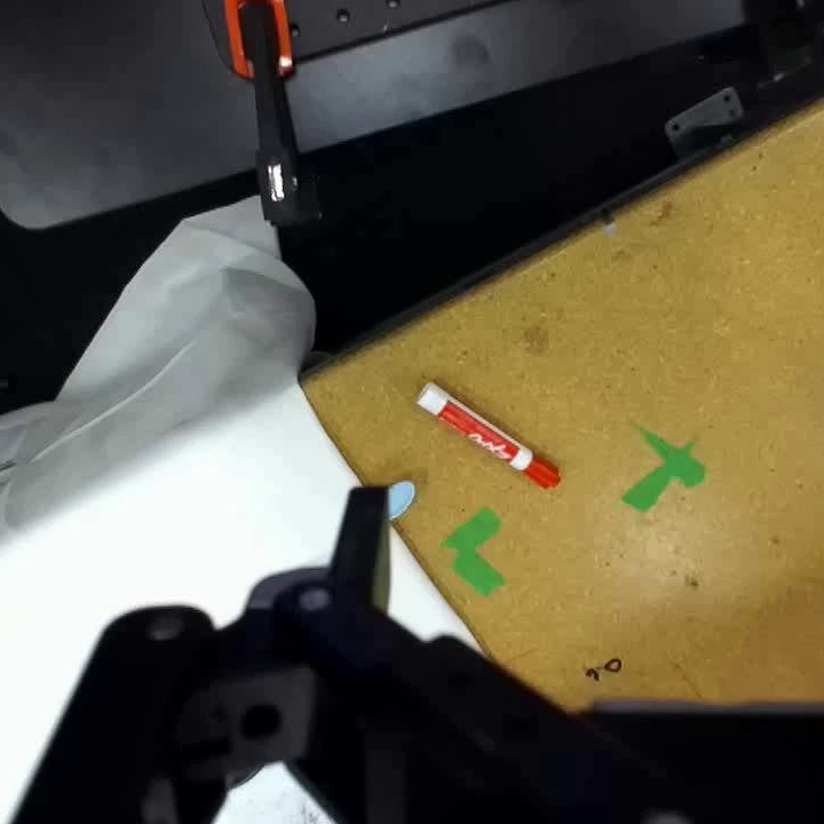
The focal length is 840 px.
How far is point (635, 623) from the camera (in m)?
0.664
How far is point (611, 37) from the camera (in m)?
0.422
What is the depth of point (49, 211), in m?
0.453
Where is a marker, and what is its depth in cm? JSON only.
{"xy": [478, 430], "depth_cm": 58.3}
